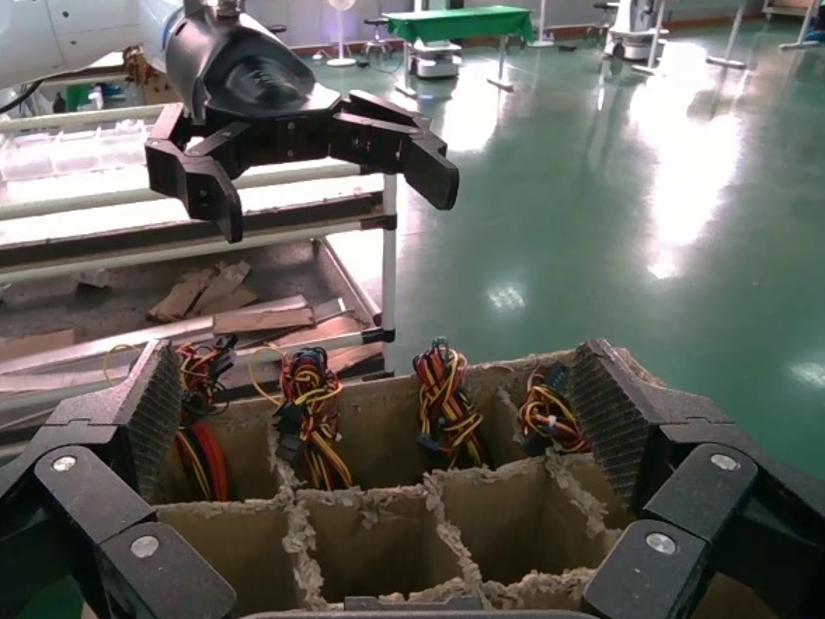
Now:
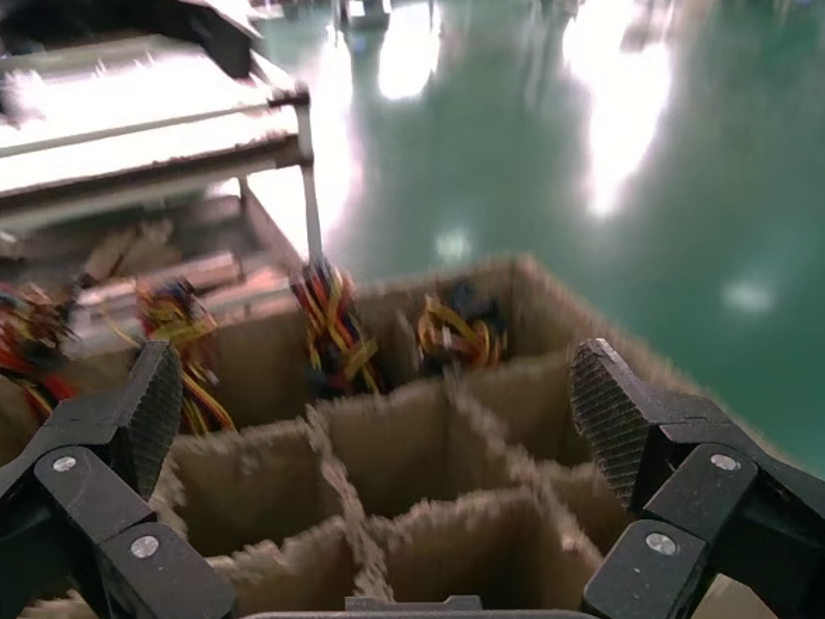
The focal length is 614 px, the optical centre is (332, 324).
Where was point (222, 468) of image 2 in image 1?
[345, 519]
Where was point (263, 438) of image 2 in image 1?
[383, 496]
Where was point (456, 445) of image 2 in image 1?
[552, 516]
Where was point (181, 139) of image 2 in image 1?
[275, 193]
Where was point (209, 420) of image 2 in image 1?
[331, 472]
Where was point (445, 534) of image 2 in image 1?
[552, 600]
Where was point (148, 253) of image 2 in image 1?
[223, 291]
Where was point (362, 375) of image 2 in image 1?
[466, 442]
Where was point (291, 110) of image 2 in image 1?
[378, 172]
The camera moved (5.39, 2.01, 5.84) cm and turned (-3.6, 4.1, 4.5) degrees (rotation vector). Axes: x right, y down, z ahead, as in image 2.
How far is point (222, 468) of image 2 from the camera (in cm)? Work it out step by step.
In image 1: (345, 519)
Lens distortion: small
Without the rotation = (345, 519) rotated by (3.6, -4.1, -4.5) degrees = (315, 477)
Shift in x = 315 - 222 = 93 px
Pixels from centre = 315 - 332 = -17 px
Depth = (focal length * move right - pixels from centre * move ahead) / shift = (614 * 5.39 - (-17) * 5.84) / 93 = (3309.46 - (-99.28)) / 93 = 3408.74 / 93 = 36.7 cm
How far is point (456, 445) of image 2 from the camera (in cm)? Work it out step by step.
In image 1: (552, 516)
Lens distortion: small
Without the rotation = (552, 516) rotated by (3.6, -4.1, -4.5) degrees = (513, 455)
Shift in x = 513 - 456 = 57 px
Pixels from centre = 513 - 332 = 181 px
Depth = (focal length * move right - pixels from centre * move ahead) / shift = (614 * 5.39 - 181 * 5.84) / 57 = (3309.46 - 1057.04) / 57 = 2252.42 / 57 = 39.5 cm
